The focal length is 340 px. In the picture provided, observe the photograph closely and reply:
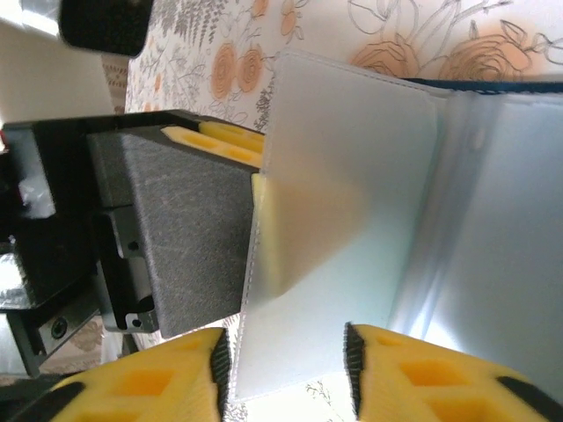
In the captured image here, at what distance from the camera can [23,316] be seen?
0.288 feet

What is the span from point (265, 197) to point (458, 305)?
7.2 centimetres

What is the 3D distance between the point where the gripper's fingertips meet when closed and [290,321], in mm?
6

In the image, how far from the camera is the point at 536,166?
90 millimetres

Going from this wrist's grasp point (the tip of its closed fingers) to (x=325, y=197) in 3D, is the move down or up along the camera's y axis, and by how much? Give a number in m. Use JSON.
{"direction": "up", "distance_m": 0.039}

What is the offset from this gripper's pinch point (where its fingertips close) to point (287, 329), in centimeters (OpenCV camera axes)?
(0.0, -0.2, 0.4)

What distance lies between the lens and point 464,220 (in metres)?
0.106

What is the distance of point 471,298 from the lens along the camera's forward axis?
10.3cm

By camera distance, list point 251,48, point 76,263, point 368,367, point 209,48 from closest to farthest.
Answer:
point 368,367, point 76,263, point 251,48, point 209,48

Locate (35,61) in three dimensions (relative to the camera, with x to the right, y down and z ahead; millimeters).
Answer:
(-79, -48, 108)

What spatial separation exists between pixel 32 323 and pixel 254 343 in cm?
5.9

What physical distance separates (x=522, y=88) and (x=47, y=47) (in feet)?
0.472

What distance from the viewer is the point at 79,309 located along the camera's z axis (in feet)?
0.339

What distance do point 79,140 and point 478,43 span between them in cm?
11.9

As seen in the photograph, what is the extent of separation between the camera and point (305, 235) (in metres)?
0.090

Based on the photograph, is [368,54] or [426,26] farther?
[368,54]

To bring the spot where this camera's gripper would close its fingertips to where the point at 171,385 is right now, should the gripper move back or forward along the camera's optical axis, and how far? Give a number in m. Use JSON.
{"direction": "back", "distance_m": 0.032}

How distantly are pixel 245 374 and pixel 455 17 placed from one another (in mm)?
127

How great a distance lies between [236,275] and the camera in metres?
0.090

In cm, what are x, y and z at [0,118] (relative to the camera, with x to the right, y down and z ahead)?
(-8.3, -2.7, 9.9)

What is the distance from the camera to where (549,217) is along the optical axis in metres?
0.088

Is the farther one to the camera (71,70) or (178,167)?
(71,70)

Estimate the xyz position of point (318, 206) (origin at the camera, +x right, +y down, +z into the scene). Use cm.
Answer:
(0.9, -0.1, 8.9)

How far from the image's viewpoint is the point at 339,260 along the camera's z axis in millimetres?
100

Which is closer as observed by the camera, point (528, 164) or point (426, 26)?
point (528, 164)

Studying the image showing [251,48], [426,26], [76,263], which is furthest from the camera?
[251,48]

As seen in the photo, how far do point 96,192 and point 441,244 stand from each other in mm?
107
